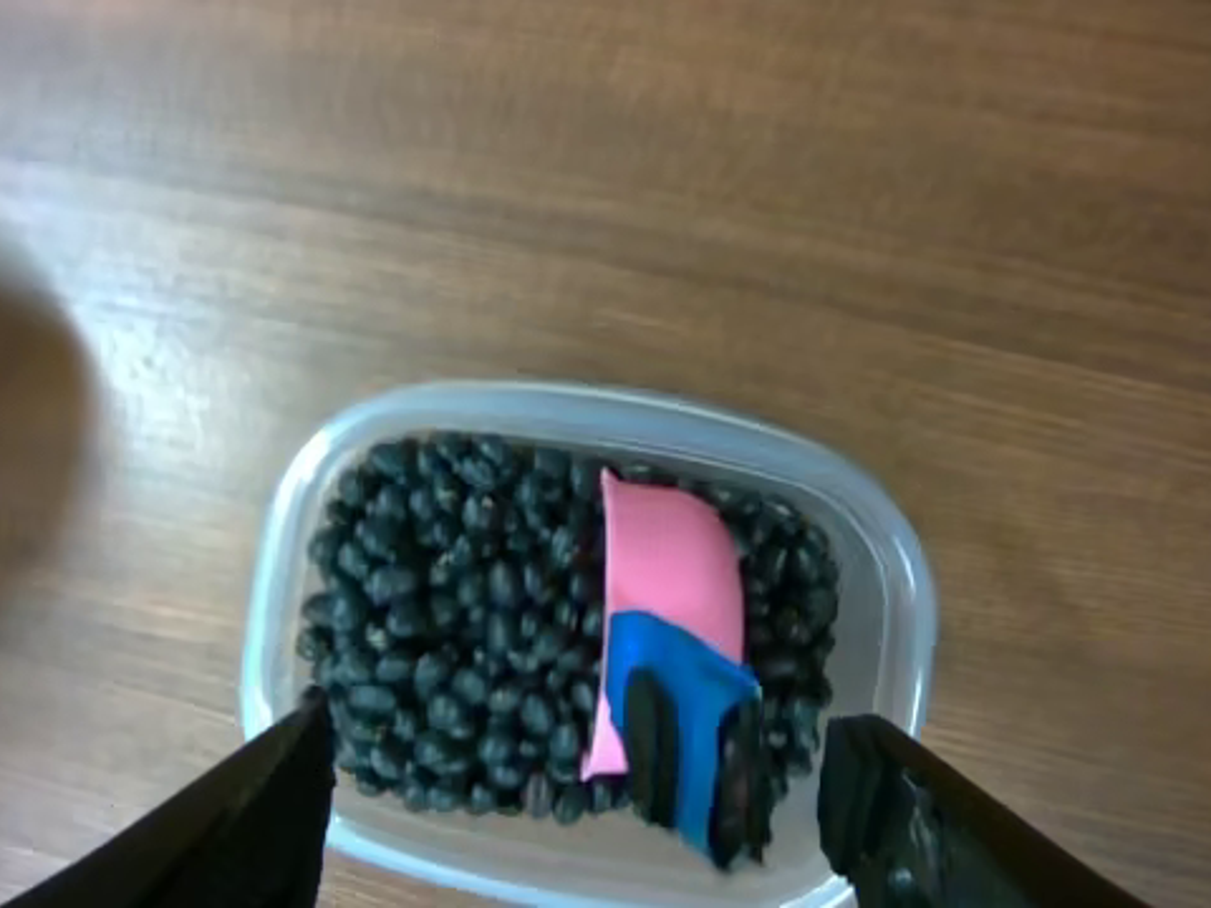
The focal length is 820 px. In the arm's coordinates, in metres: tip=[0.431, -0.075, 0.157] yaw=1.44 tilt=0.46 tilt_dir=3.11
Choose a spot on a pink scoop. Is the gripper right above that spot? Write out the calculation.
Pink scoop: pixel (659, 593)
Going straight down, the gripper lands at: (610, 621)
Error right in the picture: about 0.011 m
Error up in the picture: about 0.006 m
Picture right, in the arm's axes = (cos(yaw), sin(yaw)) = (cos(1.44), sin(1.44)) = (0.130, 0.991)
Picture up, in the arm's axes = (-sin(yaw), cos(yaw)) = (-0.991, 0.130)
Move = error right * picture right + error up * picture up = 0.011 * (0.130, 0.991) + 0.006 * (-0.991, 0.130) = (-0.005, 0.012) m
Target = tip + move = (0.431, -0.075) + (-0.005, 0.012) = (0.426, -0.063) m
Length of the move = sqrt((-0.005)^2 + 0.012^2) = 0.013 m
Lined up (within 0.02 m)? 0.013 < 0.02, so yes
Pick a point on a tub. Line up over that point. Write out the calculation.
Tub: pixel (546, 402)
Going straight down, the gripper lands at: (610, 621)
Error right in the picture: about -0.016 m
Error up in the picture: about 0.050 m
Picture right, in the arm's axes = (cos(yaw), sin(yaw)) = (cos(1.44), sin(1.44)) = (0.130, 0.991)
Picture up, in the arm's axes = (-sin(yaw), cos(yaw)) = (-0.991, 0.130)
Move = error right * picture right + error up * picture up = -0.016 * (0.130, 0.991) + 0.050 * (-0.991, 0.130) = (-0.052, -0.009) m
Target = tip + move = (0.431, -0.075) + (-0.052, -0.009) = (0.379, -0.084) m
Length of the move = sqrt((-0.052)^2 + (-0.009)^2) = 0.053 m
Already lined up (within 0.02 m)? 0.053 >= 0.02, so no
